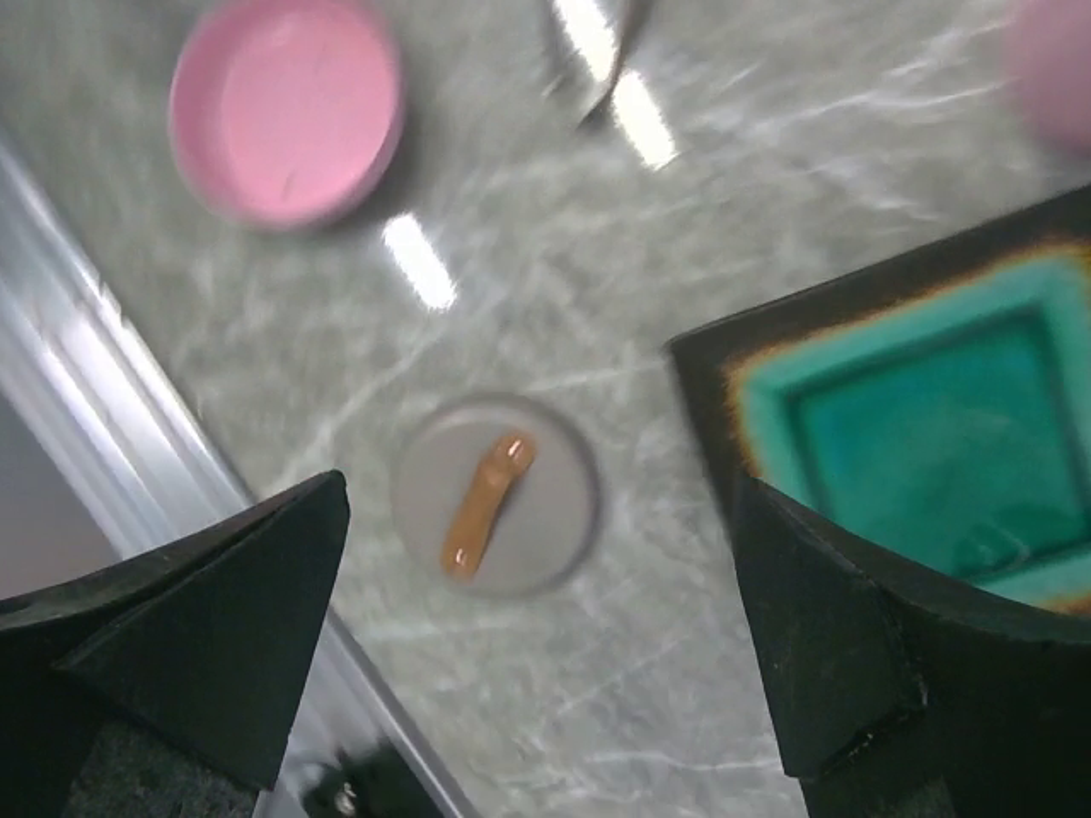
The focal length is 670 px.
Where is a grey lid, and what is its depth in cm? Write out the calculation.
Position in the image: (548, 520)
Endpoints: (392, 495), (599, 495)
Size in the image = 599 - 392 = 207 px
Actual size: about 10.6 cm
Depth = focal length * actual size / size in the image = 670 * 10.6 / 207 = 34.3 cm
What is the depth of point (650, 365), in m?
0.337
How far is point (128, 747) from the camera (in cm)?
7.6
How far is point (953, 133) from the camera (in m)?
0.301
